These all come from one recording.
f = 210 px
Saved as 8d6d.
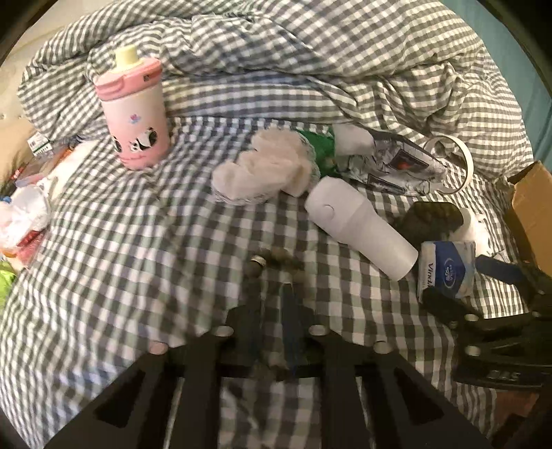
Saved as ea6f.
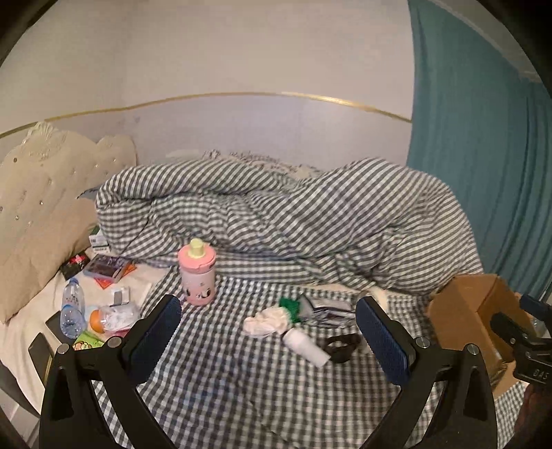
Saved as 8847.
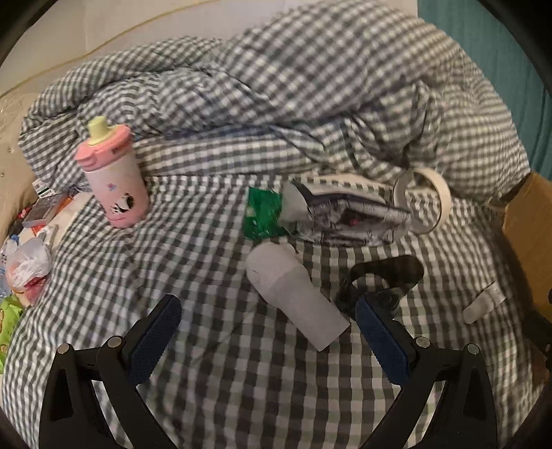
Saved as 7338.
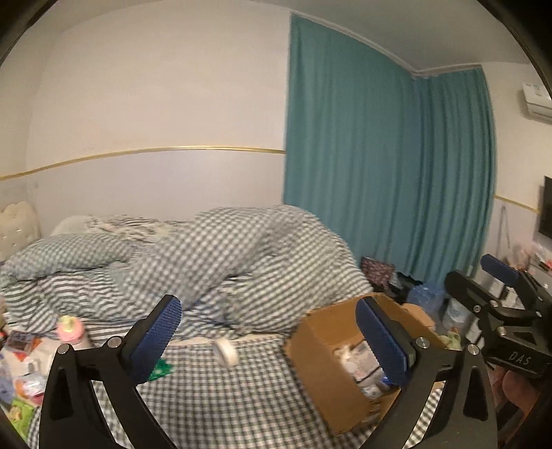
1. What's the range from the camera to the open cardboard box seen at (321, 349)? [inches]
Somewhere near 14.5 inches.
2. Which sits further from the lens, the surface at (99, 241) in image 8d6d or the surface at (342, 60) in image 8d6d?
The more distant is the surface at (342, 60) in image 8d6d.
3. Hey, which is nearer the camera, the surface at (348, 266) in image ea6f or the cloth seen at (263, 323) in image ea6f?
The nearer one is the cloth seen at (263, 323) in image ea6f.
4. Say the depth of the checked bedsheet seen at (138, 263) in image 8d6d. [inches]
5.8 inches from the camera.
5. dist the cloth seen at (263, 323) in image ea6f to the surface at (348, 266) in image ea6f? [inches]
It's about 11.2 inches.
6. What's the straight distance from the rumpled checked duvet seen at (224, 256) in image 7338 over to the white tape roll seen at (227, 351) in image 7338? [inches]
About 9.1 inches apart.
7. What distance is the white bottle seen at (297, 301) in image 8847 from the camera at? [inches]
It's about 6.0 inches away.
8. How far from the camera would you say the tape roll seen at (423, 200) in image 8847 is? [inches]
Depth: 10.5 inches.
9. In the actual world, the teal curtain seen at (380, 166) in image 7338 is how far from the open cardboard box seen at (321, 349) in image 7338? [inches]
~70.7 inches
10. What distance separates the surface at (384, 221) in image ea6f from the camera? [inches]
Maybe 18.0 inches.
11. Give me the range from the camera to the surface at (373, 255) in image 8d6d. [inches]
Its depth is about 5.7 inches.
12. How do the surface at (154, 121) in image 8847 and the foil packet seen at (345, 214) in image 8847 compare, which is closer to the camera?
the foil packet seen at (345, 214) in image 8847
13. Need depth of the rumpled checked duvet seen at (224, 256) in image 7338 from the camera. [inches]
20.4 inches from the camera.
